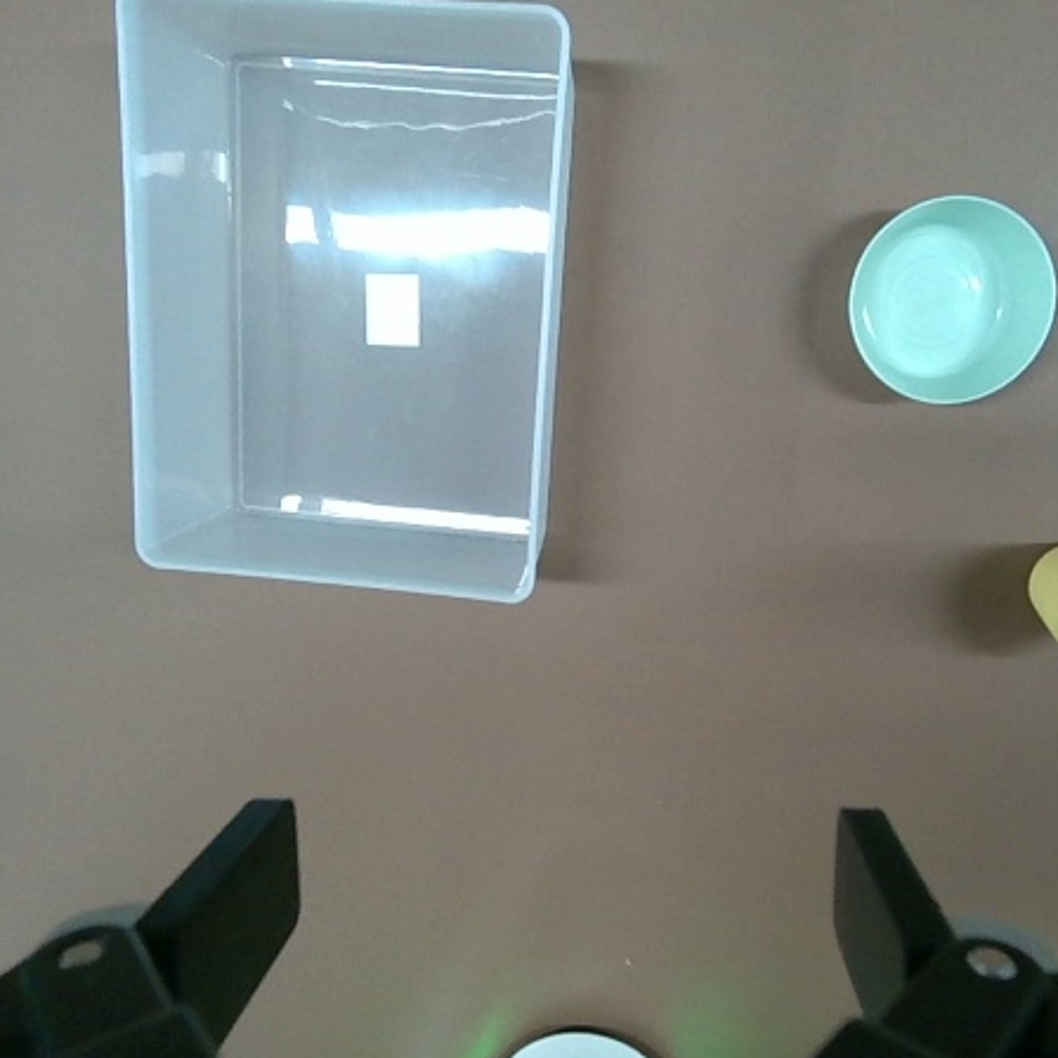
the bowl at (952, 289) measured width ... 12.1 centimeters.
